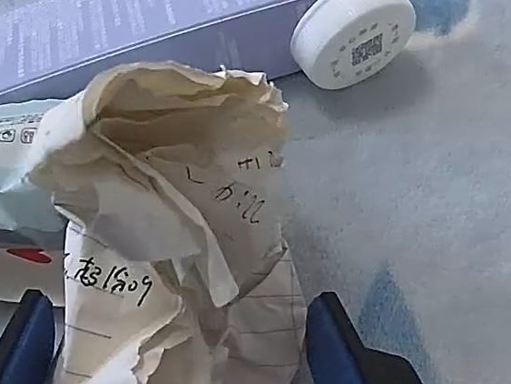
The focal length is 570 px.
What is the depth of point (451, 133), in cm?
15.7
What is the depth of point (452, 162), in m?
0.151
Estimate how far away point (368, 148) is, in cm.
16.1
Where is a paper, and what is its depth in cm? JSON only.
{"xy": [182, 331], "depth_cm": 9.5}
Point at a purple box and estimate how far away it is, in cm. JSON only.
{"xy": [223, 2], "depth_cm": 16.3}
